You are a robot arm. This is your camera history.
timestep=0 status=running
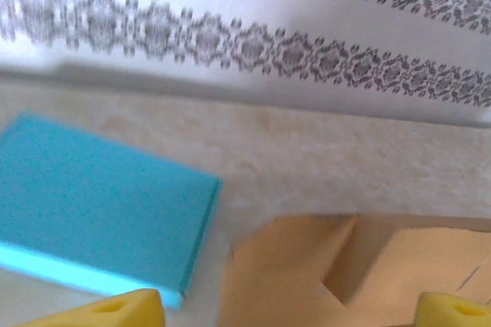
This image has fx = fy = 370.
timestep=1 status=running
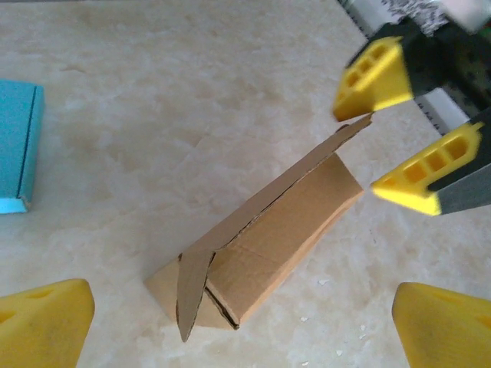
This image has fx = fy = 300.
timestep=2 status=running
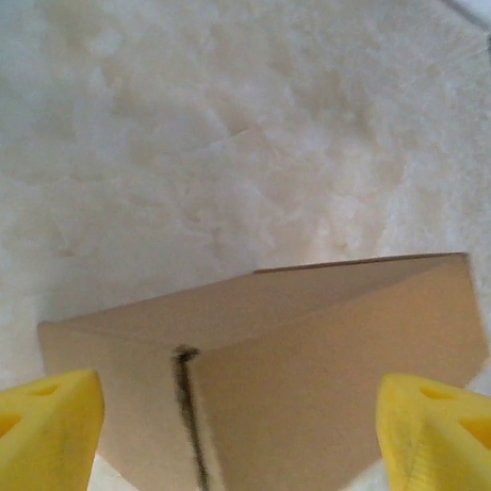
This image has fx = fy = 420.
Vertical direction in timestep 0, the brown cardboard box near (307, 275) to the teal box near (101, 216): up.
